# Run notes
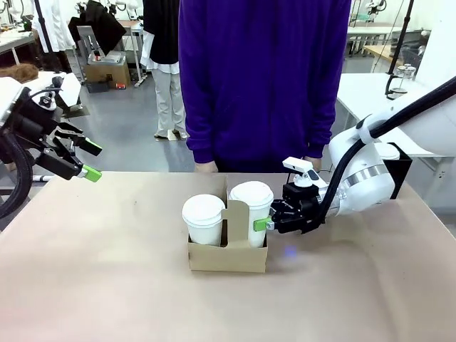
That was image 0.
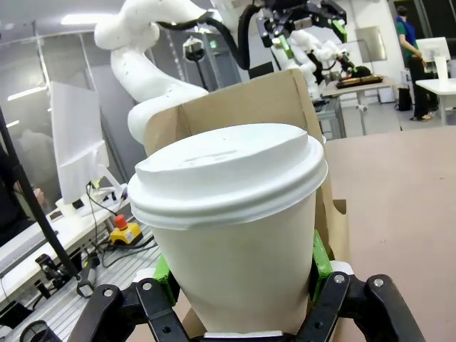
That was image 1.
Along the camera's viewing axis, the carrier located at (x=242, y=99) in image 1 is 0.156 metres out.
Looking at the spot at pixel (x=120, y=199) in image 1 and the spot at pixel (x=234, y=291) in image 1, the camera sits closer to the spot at pixel (x=234, y=291) in image 1.
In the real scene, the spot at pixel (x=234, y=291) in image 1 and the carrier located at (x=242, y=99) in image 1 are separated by 0.112 metres, point to point.
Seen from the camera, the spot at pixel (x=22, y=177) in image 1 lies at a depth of 0.407 metres.
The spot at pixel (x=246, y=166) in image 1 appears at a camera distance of 0.072 metres.
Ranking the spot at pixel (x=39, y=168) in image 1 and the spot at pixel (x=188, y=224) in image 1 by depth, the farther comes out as the spot at pixel (x=39, y=168) in image 1.
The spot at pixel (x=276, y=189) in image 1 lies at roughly 0.073 metres from the camera.
